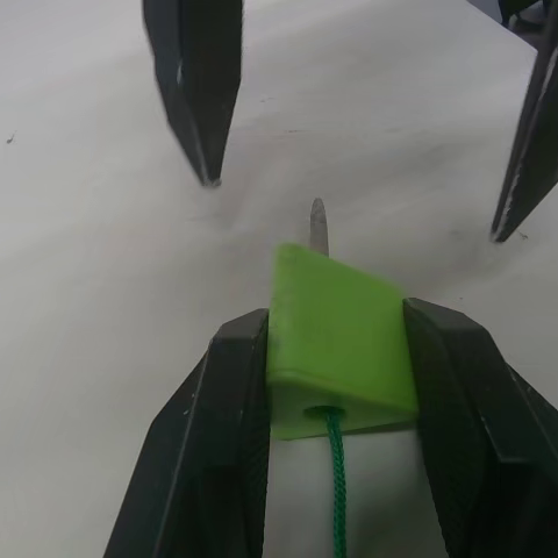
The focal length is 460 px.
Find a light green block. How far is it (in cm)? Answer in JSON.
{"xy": [336, 326], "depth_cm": 8.6}
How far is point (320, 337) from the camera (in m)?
0.08
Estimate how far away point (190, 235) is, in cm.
13.1
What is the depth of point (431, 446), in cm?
7.6
